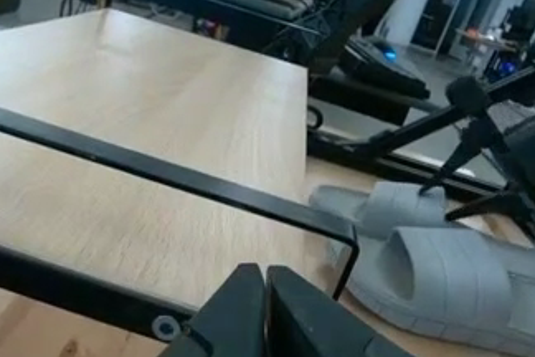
After a 20 inches push forward along its pointing axis, is the end effector still shy of the grey slide at pixel (x=459, y=280)?

No.

sideways offset the grey slide at pixel (x=459, y=280) vs gripper
[inches] Answer in a sentence.

I'd say 7.3 inches right.

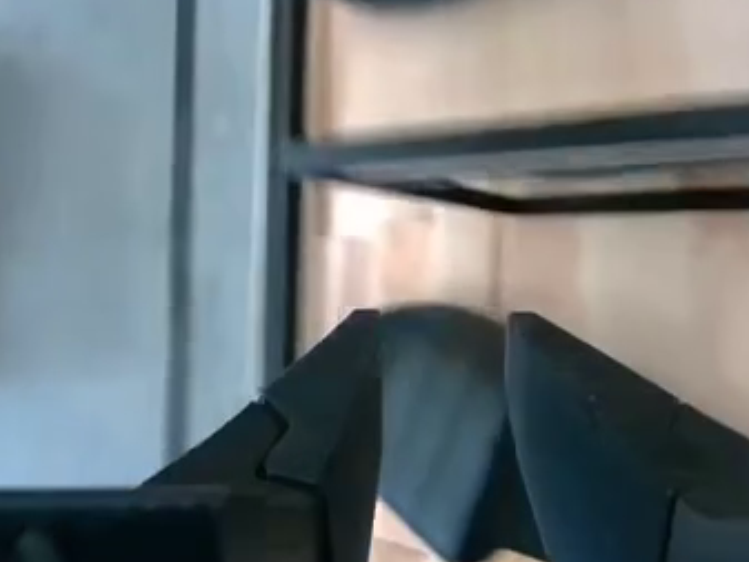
After a 10 inches push forward along its pointing axis, is the end effector still shy of the black slide at pixel (x=438, y=420)?

No.

